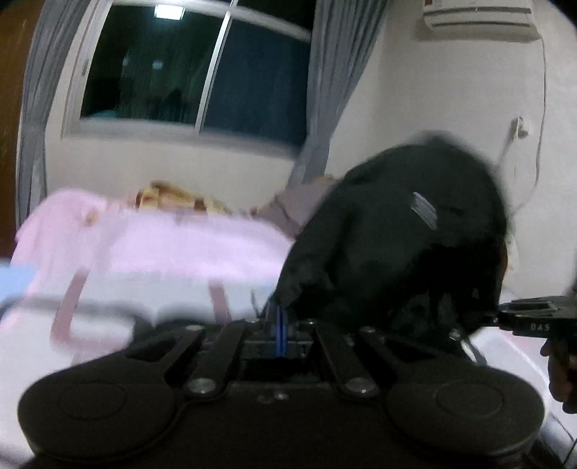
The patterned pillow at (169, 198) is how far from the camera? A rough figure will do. Approx. 1.22 meters.
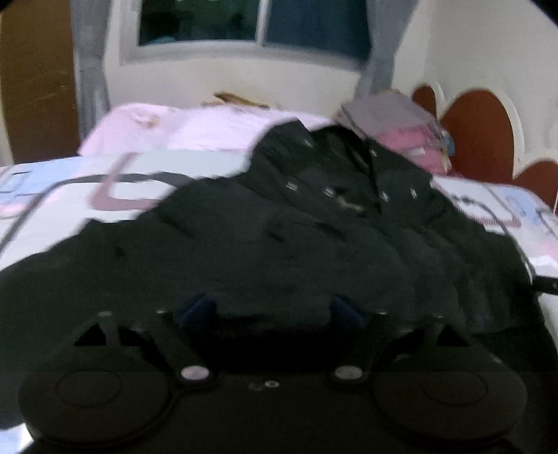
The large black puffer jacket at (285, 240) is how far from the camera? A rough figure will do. Approx. 0.20 meters.
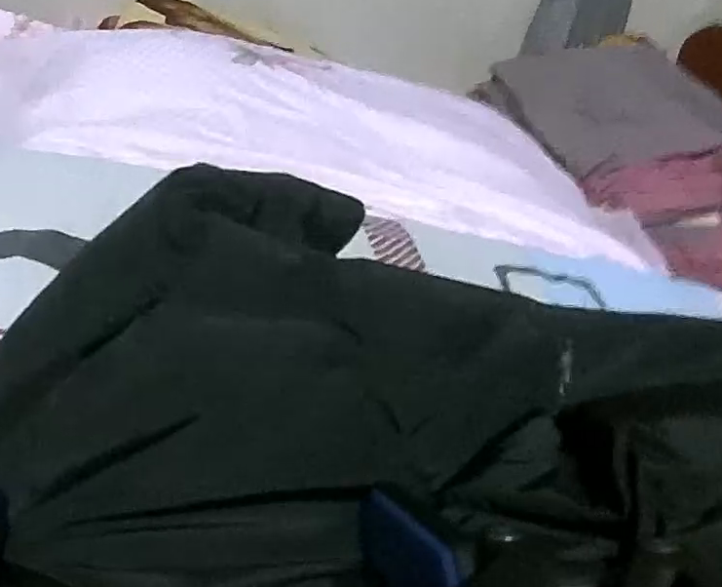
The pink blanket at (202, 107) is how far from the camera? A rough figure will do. Approx. 0.51 meters.
